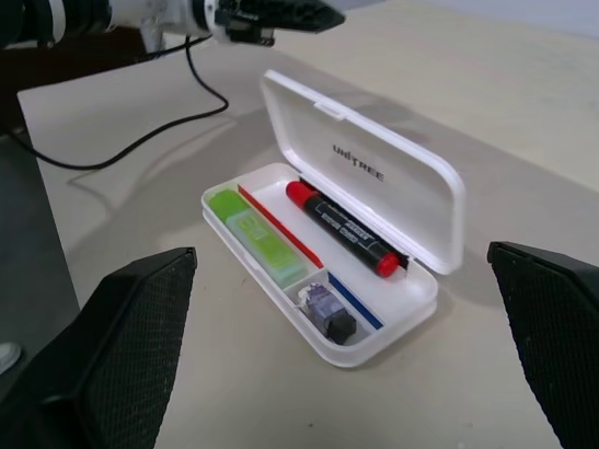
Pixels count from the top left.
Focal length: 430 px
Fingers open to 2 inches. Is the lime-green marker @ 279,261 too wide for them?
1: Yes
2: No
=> 2
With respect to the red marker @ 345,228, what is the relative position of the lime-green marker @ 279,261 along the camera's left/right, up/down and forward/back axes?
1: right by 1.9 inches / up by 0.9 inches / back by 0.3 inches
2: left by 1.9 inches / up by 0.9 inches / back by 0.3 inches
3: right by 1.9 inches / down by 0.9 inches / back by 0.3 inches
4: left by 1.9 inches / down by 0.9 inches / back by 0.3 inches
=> 4
